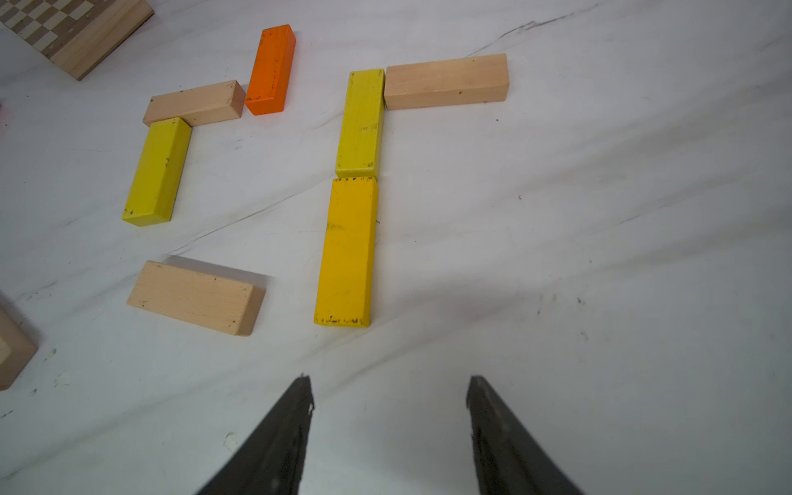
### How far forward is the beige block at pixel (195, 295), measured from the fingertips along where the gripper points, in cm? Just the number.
7.8

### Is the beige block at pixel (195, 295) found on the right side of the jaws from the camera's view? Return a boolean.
False

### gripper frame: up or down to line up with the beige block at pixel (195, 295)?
down

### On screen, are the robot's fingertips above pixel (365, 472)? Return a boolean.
True

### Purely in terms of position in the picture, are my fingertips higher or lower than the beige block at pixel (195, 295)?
Lower

